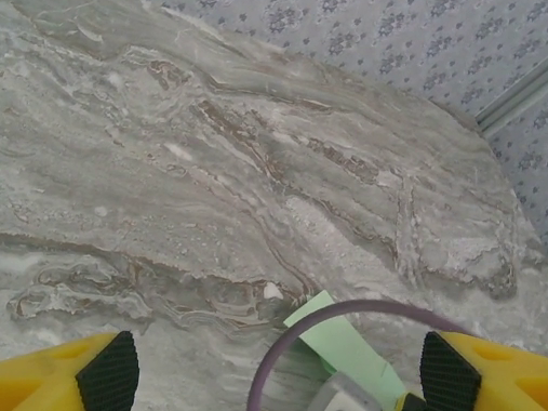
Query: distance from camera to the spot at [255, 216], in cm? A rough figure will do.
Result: 47
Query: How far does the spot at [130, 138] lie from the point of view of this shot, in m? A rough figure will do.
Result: 0.44
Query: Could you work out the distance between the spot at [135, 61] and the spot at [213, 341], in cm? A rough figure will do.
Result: 34
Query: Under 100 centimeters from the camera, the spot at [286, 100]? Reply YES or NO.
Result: YES
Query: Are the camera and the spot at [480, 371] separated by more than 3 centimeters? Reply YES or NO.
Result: YES
